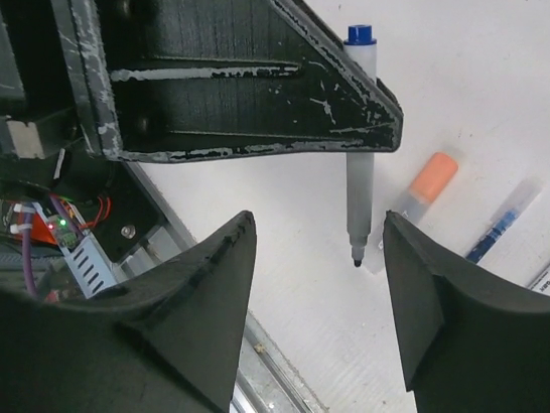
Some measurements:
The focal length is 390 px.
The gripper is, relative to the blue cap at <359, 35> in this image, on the left.
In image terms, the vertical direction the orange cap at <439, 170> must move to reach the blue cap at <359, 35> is up.
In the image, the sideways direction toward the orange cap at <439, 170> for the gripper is right.
